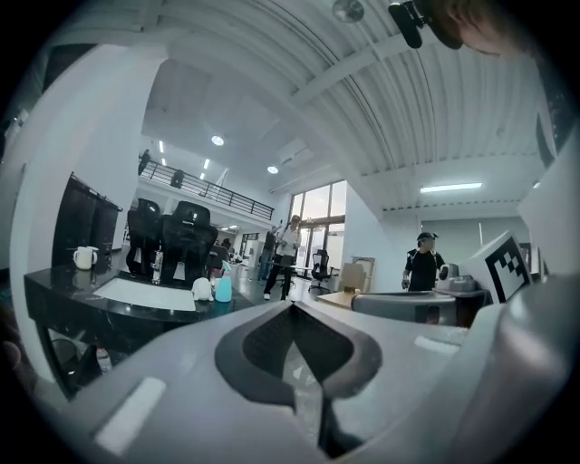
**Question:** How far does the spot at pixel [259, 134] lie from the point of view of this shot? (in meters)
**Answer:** Roughly 4.628 m.

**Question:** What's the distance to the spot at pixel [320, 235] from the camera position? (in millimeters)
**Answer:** 5546 mm from the camera.

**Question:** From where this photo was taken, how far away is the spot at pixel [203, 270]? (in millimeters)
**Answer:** 1141 mm.

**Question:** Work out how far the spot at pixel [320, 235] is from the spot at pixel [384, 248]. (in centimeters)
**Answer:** 258.8 cm or so.

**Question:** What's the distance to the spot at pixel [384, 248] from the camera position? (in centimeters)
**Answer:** 343.1 cm.

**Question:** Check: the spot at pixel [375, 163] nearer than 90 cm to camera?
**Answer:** no

